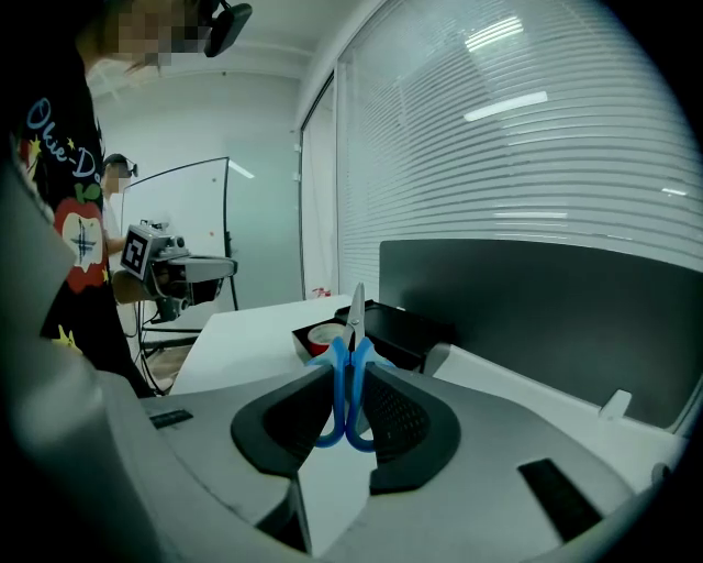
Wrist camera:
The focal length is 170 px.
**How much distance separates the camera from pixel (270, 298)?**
1590 millimetres.

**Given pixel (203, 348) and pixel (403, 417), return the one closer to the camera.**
Pixel (403, 417).

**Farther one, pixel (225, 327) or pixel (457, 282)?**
Pixel (225, 327).

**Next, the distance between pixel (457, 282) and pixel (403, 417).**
383 millimetres.

